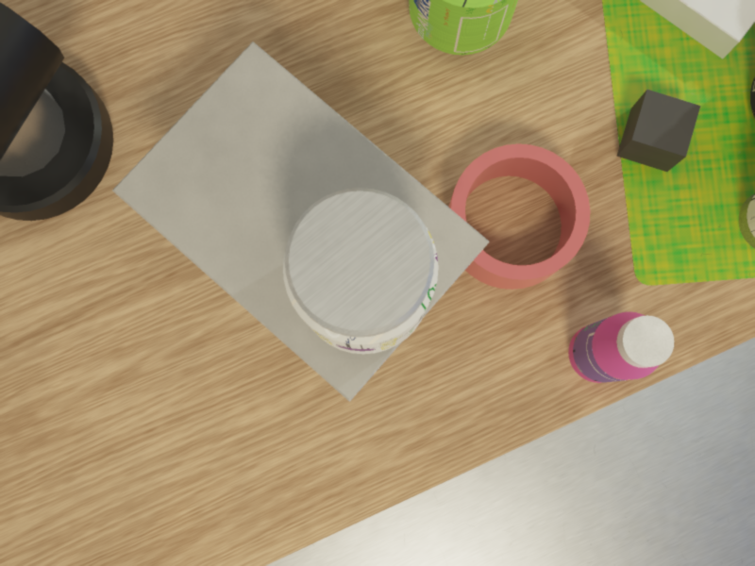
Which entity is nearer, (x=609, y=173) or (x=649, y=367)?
(x=649, y=367)

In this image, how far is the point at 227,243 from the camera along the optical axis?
1.551ft

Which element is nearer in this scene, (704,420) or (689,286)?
(689,286)

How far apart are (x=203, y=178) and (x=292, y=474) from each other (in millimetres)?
234

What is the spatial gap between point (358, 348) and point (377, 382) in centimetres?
19.9

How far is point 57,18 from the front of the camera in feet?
2.138

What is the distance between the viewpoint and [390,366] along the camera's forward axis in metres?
0.612

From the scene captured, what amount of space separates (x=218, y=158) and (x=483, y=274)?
0.682 feet

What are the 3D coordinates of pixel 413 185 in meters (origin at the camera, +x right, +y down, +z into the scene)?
(0.021, -0.055, 0.477)

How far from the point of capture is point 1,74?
48.9 cm

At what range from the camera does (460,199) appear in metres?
0.580

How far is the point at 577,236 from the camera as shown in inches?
22.68

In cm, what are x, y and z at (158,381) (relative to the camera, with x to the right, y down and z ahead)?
(-15.9, 7.1, 61.1)

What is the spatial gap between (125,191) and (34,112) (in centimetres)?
12.5

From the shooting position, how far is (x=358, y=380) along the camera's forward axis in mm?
462

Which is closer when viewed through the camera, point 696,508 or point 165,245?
point 165,245

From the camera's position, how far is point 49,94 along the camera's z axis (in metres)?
0.597
